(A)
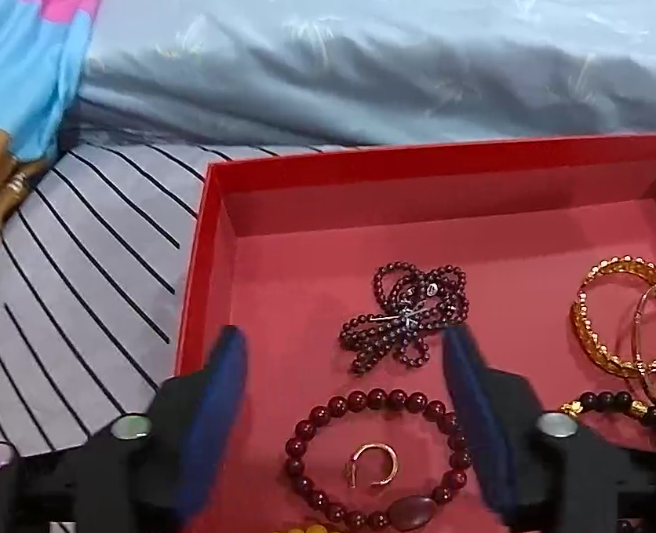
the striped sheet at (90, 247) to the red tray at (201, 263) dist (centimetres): 10
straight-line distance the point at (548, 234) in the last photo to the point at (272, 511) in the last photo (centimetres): 17
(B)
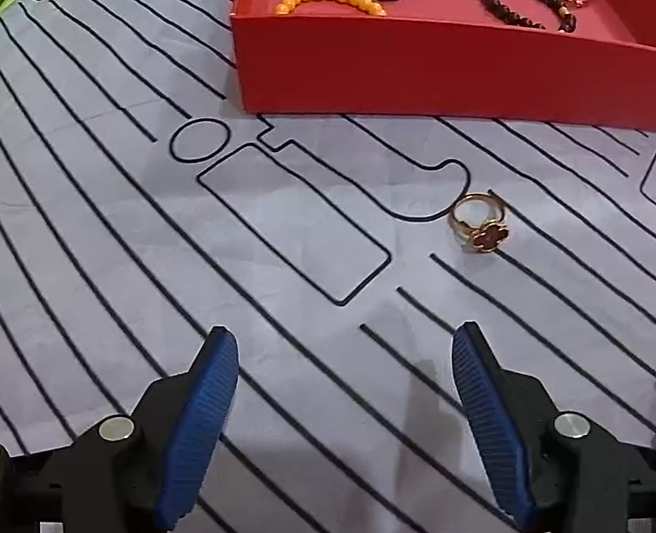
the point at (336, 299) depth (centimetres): 16
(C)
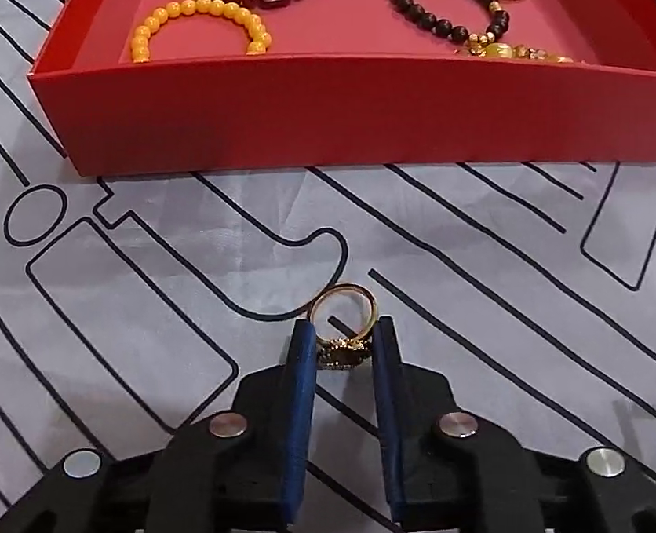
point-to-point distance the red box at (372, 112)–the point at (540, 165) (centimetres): 7
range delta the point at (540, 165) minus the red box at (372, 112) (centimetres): 3
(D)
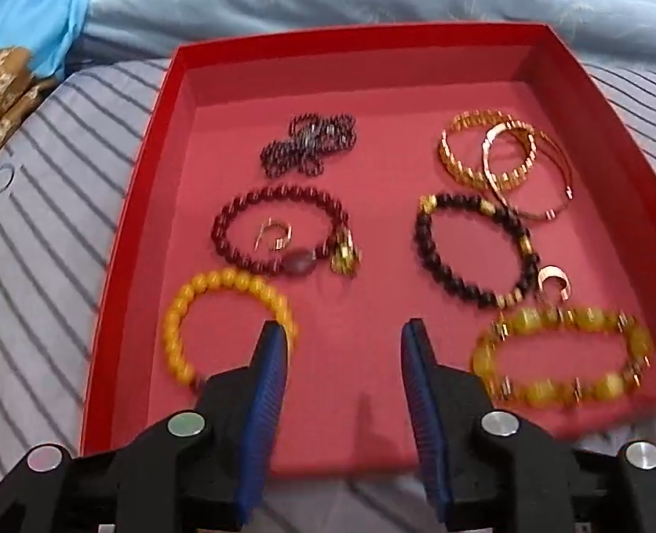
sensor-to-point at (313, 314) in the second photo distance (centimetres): 16
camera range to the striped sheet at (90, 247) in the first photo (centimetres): 24
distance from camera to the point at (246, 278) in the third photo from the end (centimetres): 16
